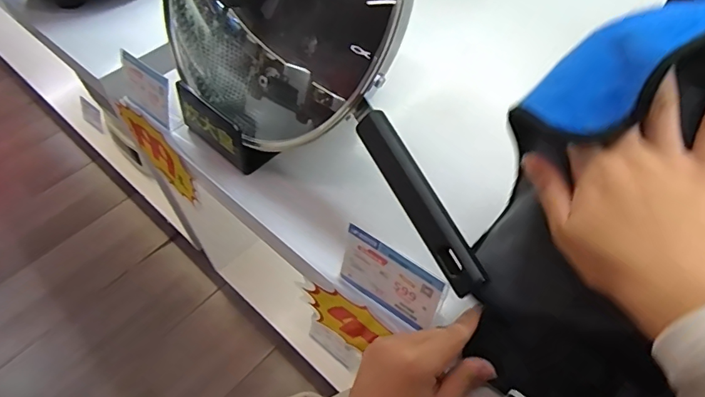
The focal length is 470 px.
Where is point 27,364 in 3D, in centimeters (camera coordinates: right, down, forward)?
(-65.3, 33.4, 95.3)

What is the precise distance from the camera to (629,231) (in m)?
0.280

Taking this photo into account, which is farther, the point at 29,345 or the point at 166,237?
the point at 166,237

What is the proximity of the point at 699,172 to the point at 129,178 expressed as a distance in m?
1.196

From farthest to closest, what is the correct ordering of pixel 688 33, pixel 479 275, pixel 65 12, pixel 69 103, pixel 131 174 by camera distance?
pixel 69 103 → pixel 131 174 → pixel 65 12 → pixel 479 275 → pixel 688 33

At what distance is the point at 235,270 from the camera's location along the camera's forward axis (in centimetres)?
93.5

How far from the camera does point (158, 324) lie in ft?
3.246

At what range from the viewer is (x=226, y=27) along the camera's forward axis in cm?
57.4

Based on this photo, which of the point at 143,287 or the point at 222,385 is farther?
the point at 143,287

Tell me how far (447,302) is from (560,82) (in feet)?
0.595

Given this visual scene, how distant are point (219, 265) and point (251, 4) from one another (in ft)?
1.763

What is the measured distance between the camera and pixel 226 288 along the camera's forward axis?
102.9cm

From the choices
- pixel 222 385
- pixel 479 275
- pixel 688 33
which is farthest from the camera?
pixel 222 385

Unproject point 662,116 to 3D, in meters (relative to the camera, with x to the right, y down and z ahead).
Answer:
(0.193, -0.051, 0.295)

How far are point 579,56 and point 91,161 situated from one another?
127.6 centimetres

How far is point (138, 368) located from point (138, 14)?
0.658 m

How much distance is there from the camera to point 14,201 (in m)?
1.207

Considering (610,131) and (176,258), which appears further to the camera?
(176,258)

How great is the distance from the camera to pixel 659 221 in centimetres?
27.4

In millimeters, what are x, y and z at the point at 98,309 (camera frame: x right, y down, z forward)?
(-541, 236, 1012)

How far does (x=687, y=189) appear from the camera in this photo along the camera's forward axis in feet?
0.916

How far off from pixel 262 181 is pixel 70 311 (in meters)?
0.730

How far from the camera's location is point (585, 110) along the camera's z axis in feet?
1.019
